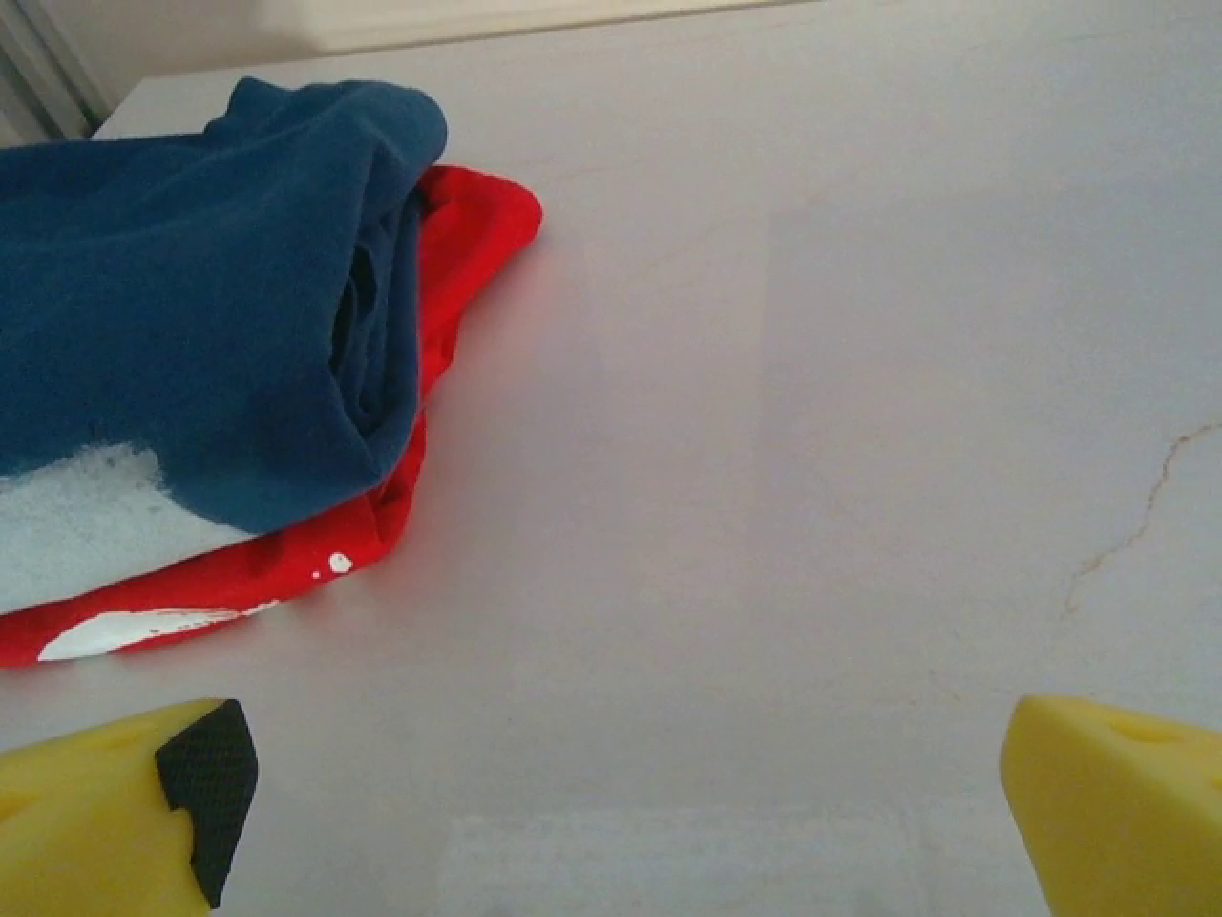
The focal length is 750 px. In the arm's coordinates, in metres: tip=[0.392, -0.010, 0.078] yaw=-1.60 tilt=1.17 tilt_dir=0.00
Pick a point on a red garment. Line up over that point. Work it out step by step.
Red garment: at (482, 220)
Spot straight below the gripper: (653, 860)
Gap right in the picture ≈ -0.045 m
Gap up in the picture ≈ 0.179 m
Picture right, in the arm's axes = (cos(yaw), sin(yaw)) = (cos(-1.60), sin(-1.60)) = (-0.029, -1.000)
Picture up, in the arm's axes = (-sin(yaw), cos(yaw)) = (1.000, -0.029)
Move = gap right × picture right + gap up × picture up = -0.045 × (-0.029, -1.000) + 0.179 × (1.000, -0.029) = (0.180, 0.040) m
New position = tip + move = (0.392, -0.010) + (0.180, 0.040) = (0.572, 0.030) m
Distance to move = √(0.180² + 0.040²) = 0.184 m
Lined up already (within 0.02 m)? 0.184 ≥ 0.02, so no
